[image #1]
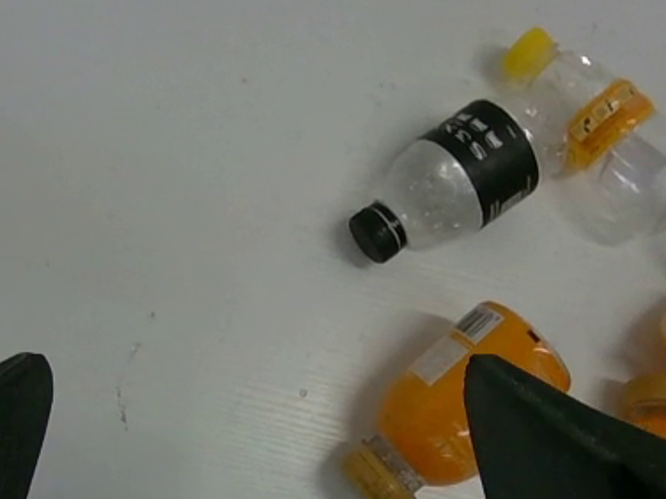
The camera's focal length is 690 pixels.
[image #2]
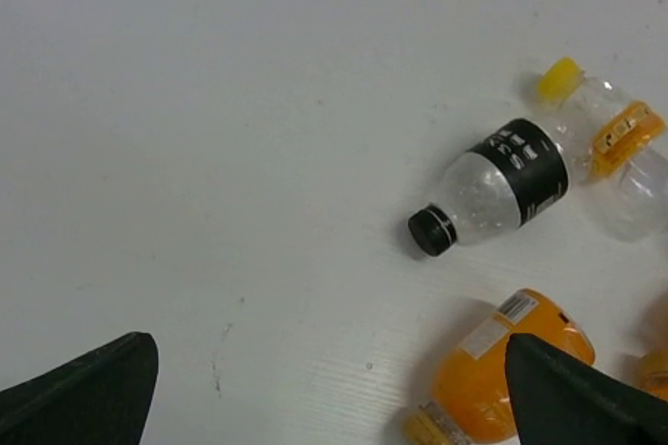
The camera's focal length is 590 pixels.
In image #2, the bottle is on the right.
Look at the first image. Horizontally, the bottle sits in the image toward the right.
